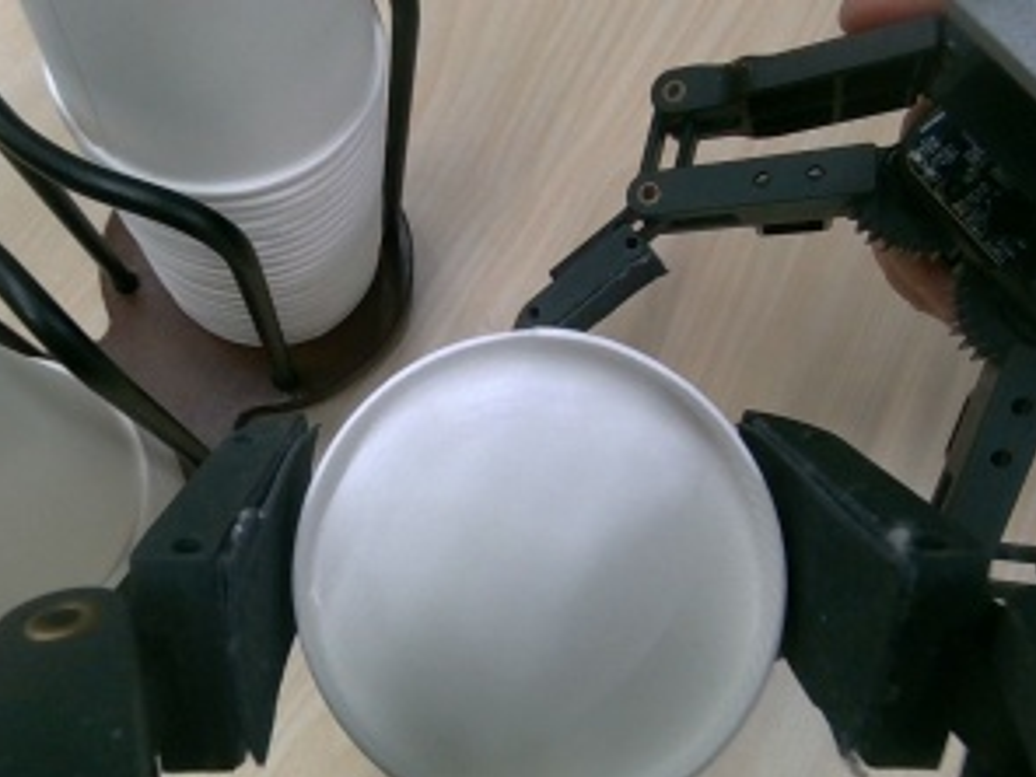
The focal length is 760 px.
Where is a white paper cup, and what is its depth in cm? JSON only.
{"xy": [540, 568], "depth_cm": 8.3}
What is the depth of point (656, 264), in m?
0.173
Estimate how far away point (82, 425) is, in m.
0.173
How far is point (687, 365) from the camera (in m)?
0.284
